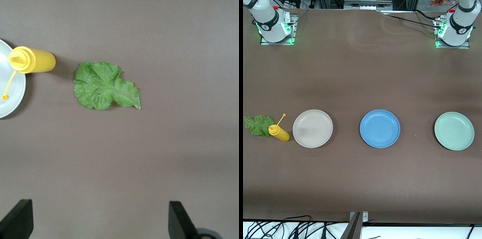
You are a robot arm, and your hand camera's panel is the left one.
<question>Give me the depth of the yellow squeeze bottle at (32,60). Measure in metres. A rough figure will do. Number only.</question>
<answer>0.41</answer>
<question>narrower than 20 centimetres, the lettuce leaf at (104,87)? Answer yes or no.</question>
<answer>Yes.</answer>
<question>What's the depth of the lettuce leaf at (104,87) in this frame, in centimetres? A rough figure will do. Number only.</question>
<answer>54</answer>
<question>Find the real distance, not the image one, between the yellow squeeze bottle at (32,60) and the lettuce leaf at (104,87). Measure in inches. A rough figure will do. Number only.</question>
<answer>7</answer>
